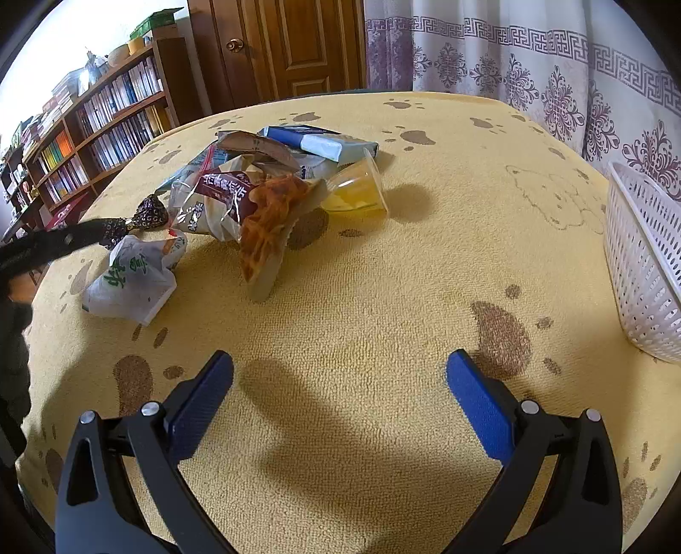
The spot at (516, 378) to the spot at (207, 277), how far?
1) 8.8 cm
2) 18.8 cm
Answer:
2
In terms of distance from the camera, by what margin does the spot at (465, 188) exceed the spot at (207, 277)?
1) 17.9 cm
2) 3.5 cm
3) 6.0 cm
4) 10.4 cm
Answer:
2
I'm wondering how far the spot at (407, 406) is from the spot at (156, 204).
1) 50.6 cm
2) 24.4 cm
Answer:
2
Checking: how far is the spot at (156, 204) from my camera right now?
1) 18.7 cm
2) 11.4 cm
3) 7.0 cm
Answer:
1
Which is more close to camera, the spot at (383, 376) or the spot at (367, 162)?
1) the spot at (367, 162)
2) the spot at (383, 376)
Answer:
2
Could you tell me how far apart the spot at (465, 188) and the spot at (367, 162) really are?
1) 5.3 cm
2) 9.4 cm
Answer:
2
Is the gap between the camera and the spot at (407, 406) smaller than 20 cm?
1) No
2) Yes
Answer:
2
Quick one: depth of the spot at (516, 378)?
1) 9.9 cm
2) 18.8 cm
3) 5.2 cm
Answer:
1
